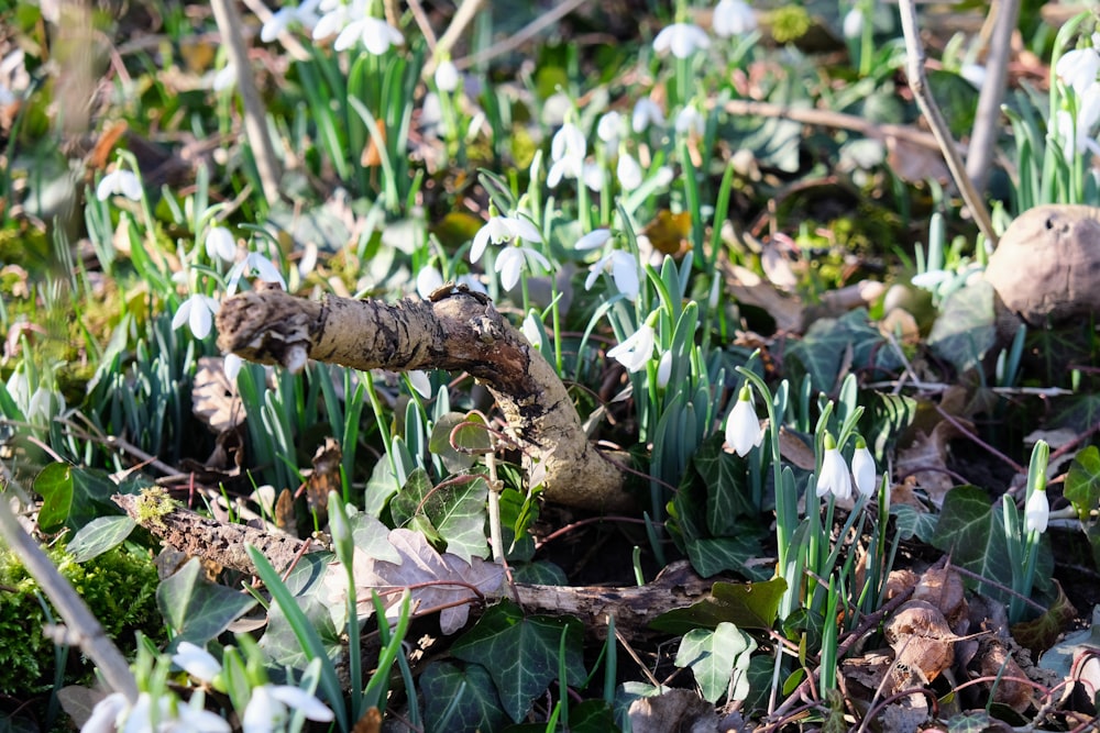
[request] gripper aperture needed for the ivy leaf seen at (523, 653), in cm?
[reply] 5.3 centimeters
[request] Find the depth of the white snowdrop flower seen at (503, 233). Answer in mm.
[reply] 710 millimeters
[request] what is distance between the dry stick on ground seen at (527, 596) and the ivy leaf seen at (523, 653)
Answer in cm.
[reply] 3.4 centimeters
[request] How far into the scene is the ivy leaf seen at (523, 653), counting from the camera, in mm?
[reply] 636 millimeters
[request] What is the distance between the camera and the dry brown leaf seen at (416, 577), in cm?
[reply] 64.5 centimeters
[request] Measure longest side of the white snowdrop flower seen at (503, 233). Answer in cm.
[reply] 3.1 centimeters
